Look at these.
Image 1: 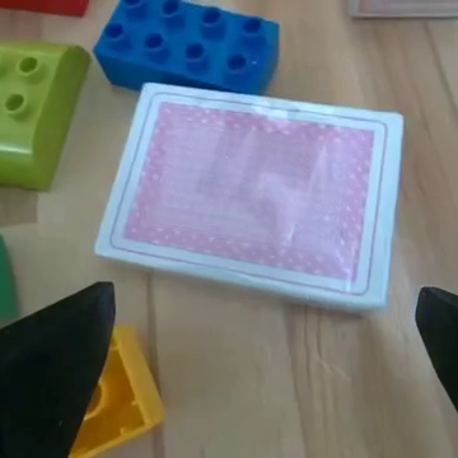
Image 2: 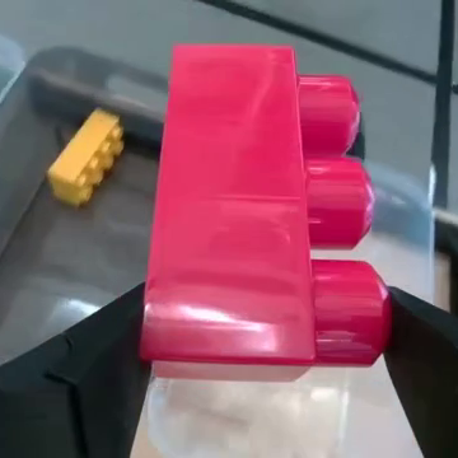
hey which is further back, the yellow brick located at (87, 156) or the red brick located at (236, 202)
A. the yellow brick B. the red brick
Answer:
A
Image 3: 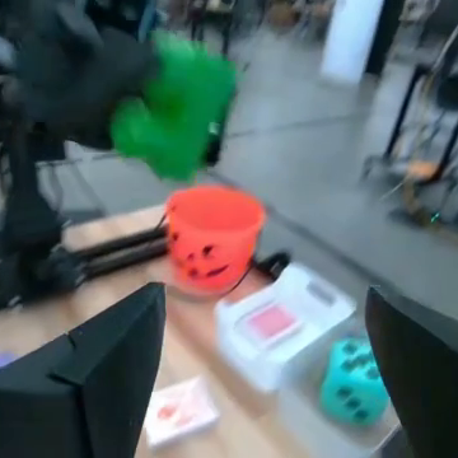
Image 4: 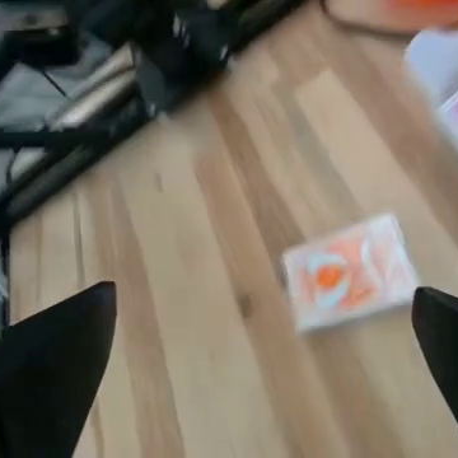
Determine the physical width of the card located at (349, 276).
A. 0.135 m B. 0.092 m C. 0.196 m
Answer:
B
